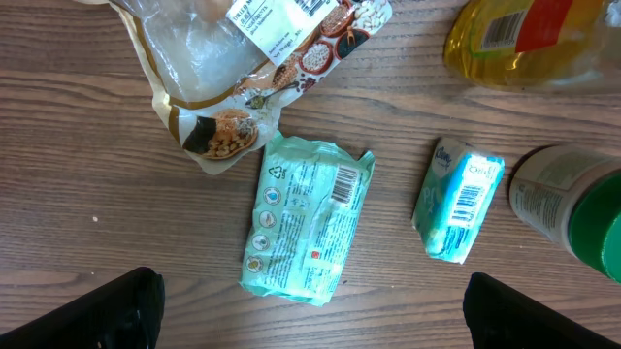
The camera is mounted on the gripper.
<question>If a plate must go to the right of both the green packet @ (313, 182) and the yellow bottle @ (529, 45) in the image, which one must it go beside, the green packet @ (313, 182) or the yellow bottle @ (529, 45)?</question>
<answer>The yellow bottle</answer>
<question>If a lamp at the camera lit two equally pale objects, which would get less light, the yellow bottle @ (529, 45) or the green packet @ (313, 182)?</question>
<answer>The green packet</answer>
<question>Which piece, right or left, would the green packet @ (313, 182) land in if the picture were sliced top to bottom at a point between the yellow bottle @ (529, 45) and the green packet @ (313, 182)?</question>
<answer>Left</answer>
